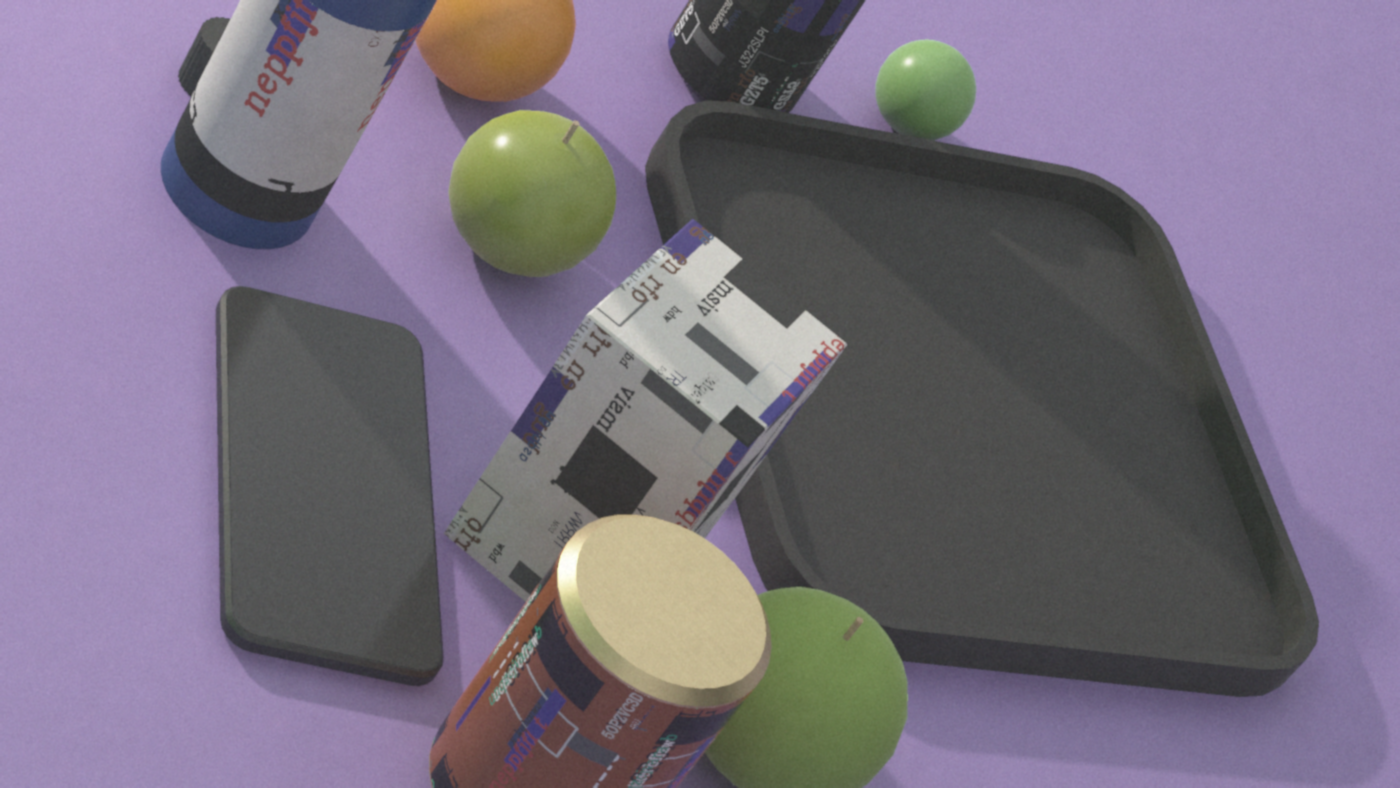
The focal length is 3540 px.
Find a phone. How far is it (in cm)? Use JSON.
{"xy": [325, 489], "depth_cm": 120.9}
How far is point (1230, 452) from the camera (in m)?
1.450
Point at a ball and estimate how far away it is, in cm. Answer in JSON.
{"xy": [925, 89], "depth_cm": 147.9}
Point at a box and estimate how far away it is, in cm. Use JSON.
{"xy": [649, 409], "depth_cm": 116.2}
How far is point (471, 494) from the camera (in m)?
1.217
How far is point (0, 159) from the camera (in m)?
1.253
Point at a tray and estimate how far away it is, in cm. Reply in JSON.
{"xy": [996, 410], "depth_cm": 141.2}
